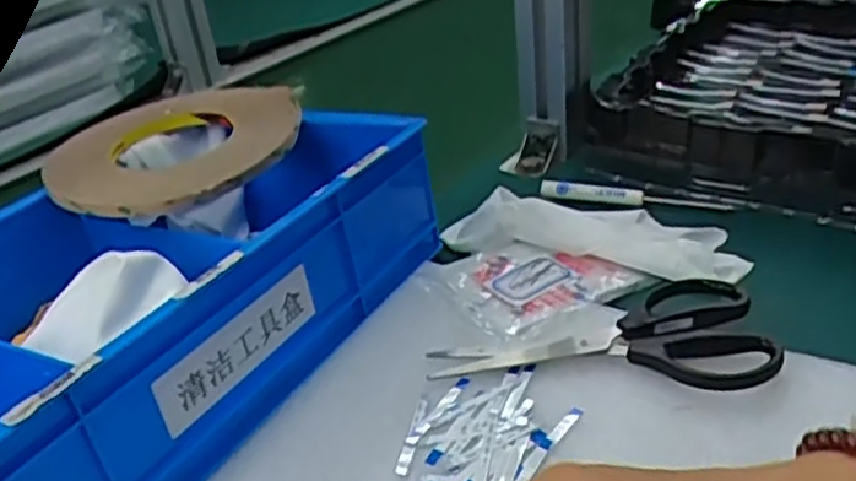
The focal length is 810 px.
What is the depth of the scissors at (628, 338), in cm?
41.1
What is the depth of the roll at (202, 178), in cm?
51.2
